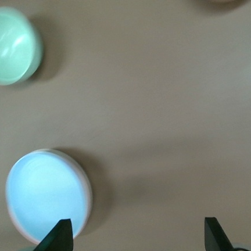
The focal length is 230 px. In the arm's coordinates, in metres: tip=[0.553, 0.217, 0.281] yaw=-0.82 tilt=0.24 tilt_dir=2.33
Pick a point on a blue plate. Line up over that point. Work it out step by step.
Blue plate: pixel (44, 194)
Spot straight below the gripper: (180, 154)
Gap right in the picture ≈ -0.274 m
Gap up in the picture ≈ -0.084 m
Picture right, in the arm's axes = (cos(yaw), sin(yaw)) = (cos(-0.82), sin(-0.82)) = (0.682, -0.731)
Picture up, in the arm's axes = (-sin(yaw), cos(yaw)) = (0.731, 0.682)
Move = gap right × picture right + gap up × picture up = -0.274 × (0.682, -0.731) + (-0.084) × (0.731, 0.682) = (-0.248, 0.143) m
Target = tip + move = (0.553, 0.217) + (-0.248, 0.143) = (0.305, 0.360) m
Distance to move = √((-0.248)² + 0.143²) = 0.286 m
Lined up before moving (within 0.02 m)? 0.286 ≥ 0.02, so no
